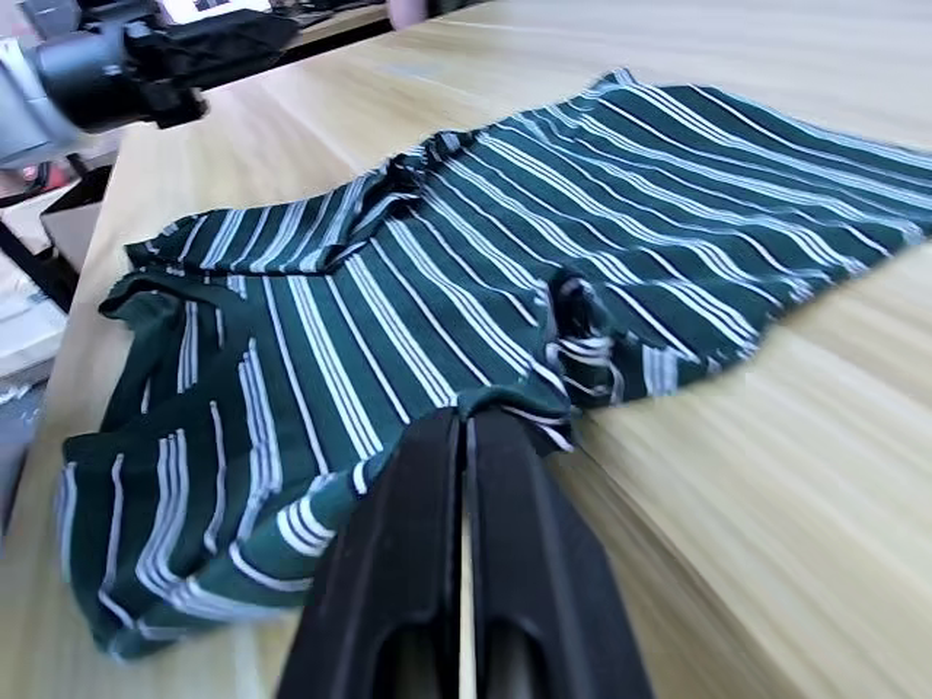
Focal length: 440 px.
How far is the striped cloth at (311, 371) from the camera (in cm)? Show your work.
Real span ≈ 40.7 cm
Endpoints: (58, 511), (777, 114)
Apparent span = √((777 − 58)² + (511 − 114)²) = 821 px
Depth = focal length × real span / apparent span = 440 × 40.7 / 821 = 21.8 cm
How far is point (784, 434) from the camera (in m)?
0.137
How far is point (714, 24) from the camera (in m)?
0.434
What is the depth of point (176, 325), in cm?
24.5
